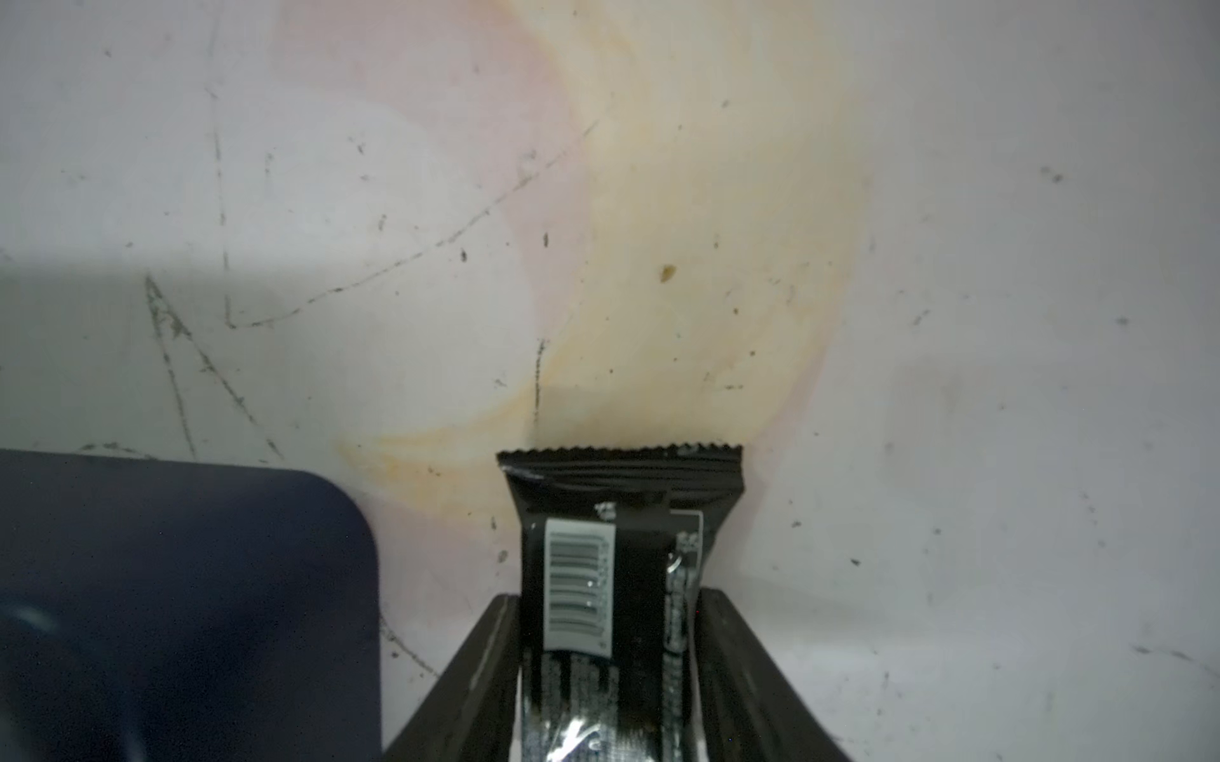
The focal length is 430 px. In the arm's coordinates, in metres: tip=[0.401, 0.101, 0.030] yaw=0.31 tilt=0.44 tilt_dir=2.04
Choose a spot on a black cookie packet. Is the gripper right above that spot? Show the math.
Black cookie packet: pixel (620, 515)
Going straight down, the gripper lands at: (606, 617)
Offset right in the image ≈ 0.002 m
Offset up in the image ≈ 0.023 m
Image right, in the arm's axes = (cos(yaw), sin(yaw)) = (cos(0.31), sin(0.31)) = (0.952, 0.305)
Image up, in the arm's axes = (-sin(yaw), cos(yaw)) = (-0.305, 0.952)
Move = offset right × image right + offset up × image up = 0.002 × (0.952, 0.305) + 0.023 × (-0.305, 0.952) = (-0.005, 0.023) m
New position = tip + move = (0.401, 0.101) + (-0.005, 0.023) = (0.396, 0.124) m
Length of the move = √((-0.005)² + 0.023²) = 0.024 m
Lined up (within 0.02 m)? 0.024 ≥ 0.02, so no
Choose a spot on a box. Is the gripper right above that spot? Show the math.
Box: pixel (164, 594)
Going straight down, the gripper lands at: (606, 617)
Offset right in the image ≈ -0.068 m
Offset up in the image ≈ 0.018 m
Image right, in the arm's axes = (cos(yaw), sin(yaw)) = (cos(0.31), sin(0.31)) = (0.952, 0.305)
Image up, in the arm's axes = (-sin(yaw), cos(yaw)) = (-0.305, 0.952)
Move = offset right × image right + offset up × image up = -0.068 × (0.952, 0.305) + 0.018 × (-0.305, 0.952) = (-0.070, -0.004) m
New position = tip + move = (0.401, 0.101) + (-0.070, -0.004) = (0.331, 0.097) m
Length of the move = √((-0.070)² + (-0.004)²) = 0.070 m
Lined up (within 0.02 m)? 0.070 ≥ 0.02, so no
